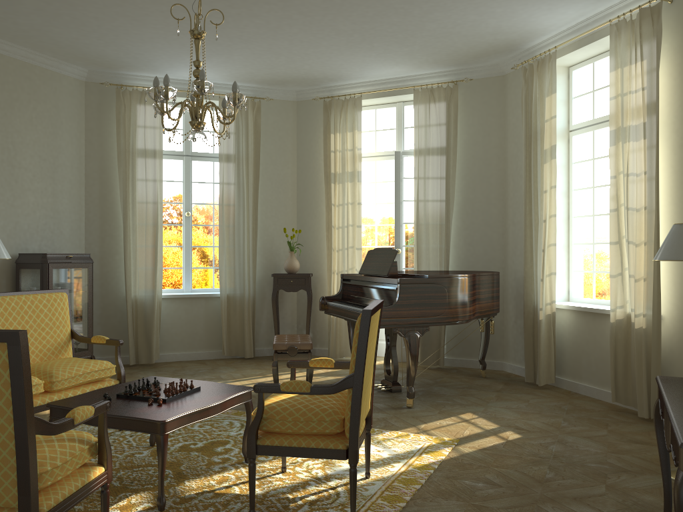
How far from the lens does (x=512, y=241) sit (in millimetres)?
6843

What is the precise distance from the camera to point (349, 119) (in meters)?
7.63

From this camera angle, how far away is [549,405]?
5.35 metres

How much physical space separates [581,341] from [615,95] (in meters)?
2.33

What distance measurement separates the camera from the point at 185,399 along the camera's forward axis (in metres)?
3.55

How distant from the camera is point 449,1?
5.22 metres

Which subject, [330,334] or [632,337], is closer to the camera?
[632,337]

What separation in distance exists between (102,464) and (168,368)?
15.0 feet

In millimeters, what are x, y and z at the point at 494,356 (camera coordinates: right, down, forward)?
(1821, 1194, 7038)

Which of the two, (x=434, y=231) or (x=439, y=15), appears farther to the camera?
(x=434, y=231)

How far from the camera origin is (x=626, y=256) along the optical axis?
5.20m

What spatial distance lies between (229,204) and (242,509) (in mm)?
5064

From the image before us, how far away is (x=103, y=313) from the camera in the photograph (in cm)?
731

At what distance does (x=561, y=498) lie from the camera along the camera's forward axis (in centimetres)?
330

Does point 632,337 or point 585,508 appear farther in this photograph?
point 632,337

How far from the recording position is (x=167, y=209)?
7.88m

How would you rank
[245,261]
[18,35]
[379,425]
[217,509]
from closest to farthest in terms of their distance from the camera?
[217,509], [379,425], [18,35], [245,261]

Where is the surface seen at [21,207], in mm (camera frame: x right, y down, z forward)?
(-3499, -528, 6457)

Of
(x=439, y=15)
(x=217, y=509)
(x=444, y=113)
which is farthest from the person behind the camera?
(x=444, y=113)

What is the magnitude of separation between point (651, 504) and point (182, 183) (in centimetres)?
651

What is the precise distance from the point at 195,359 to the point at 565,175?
5.02m

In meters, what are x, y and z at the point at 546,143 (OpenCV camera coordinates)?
(2.06, -1.14, 5.95)

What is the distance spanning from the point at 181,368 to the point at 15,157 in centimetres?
298
